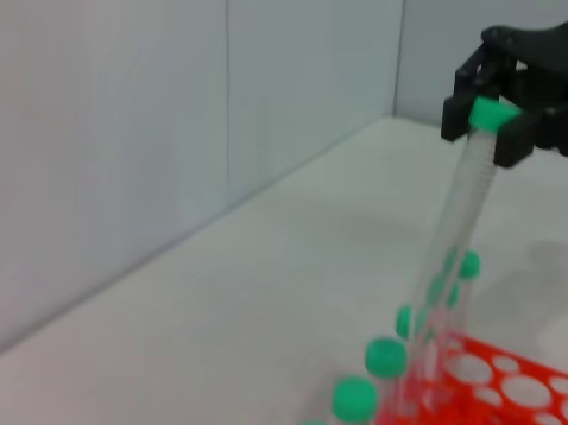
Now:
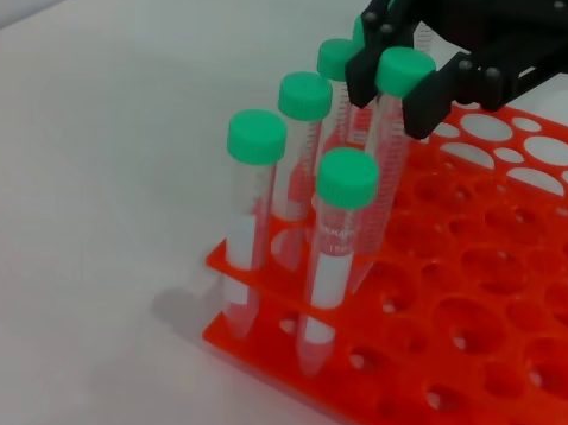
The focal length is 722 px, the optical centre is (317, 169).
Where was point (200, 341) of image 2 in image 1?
out of view
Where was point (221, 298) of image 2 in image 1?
out of view
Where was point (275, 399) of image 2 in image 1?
out of view
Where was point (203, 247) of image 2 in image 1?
out of view
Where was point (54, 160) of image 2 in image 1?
out of view
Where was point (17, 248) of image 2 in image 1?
out of view
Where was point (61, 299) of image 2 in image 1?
out of view
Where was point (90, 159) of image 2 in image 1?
out of view
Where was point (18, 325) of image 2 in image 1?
out of view
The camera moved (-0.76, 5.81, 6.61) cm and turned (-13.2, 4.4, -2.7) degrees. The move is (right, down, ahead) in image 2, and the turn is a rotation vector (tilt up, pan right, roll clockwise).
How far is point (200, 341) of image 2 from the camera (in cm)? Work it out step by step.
In image 1: out of view, so can't triangulate
Estimated depth ≈ 32.1 cm
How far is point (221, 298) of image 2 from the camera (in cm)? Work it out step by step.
In image 1: out of view, so can't triangulate
Estimated depth ≈ 34.2 cm
